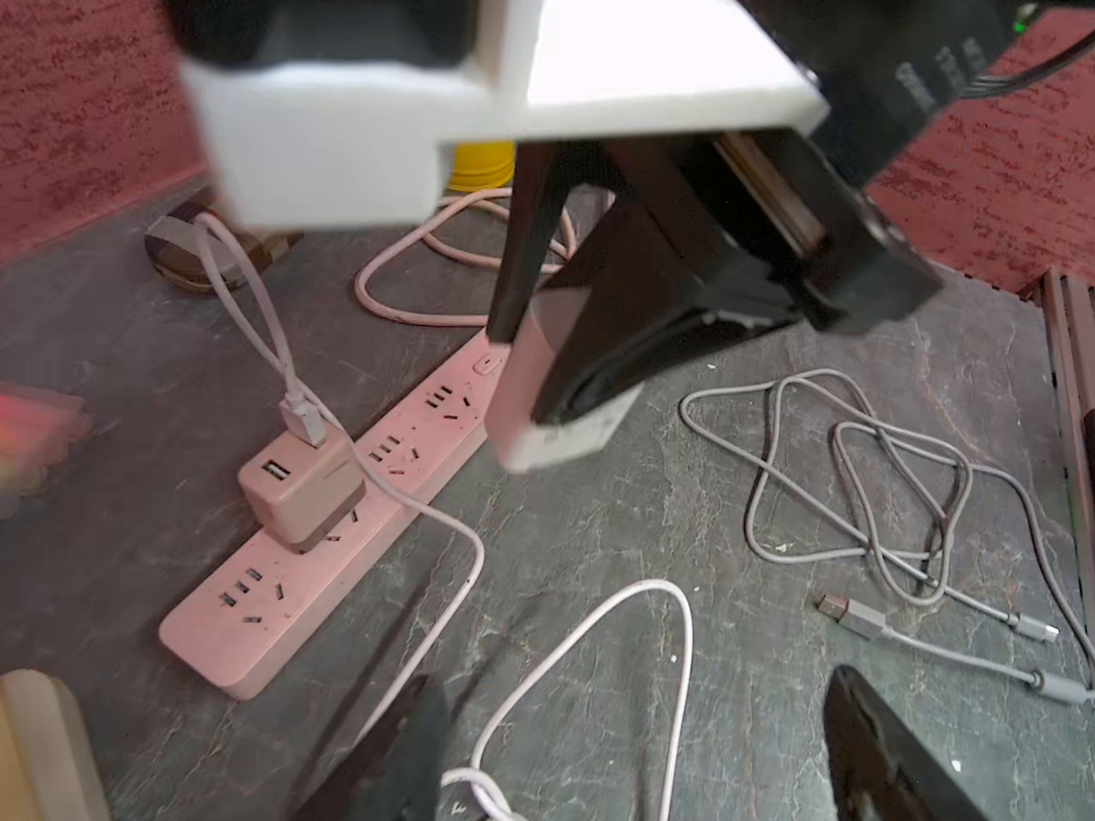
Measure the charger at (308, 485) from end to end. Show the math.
True span ≈ 4.5 cm
Opposite edges: (272, 443), (338, 520)
Span in the image = √((338 − 272)² + (520 − 443)²) = 101 px
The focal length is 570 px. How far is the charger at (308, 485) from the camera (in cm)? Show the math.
Distance = focal length × true span ÷ span in the image = 570 × 4.5 ÷ 101 = 25.4 cm
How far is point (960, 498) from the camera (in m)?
0.39
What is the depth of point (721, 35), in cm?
8.7
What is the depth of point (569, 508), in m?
0.34
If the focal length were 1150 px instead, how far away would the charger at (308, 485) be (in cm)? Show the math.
Distance = focal length × true span ÷ span in the image = 1150 × 4.5 ÷ 101 = 51.2 cm
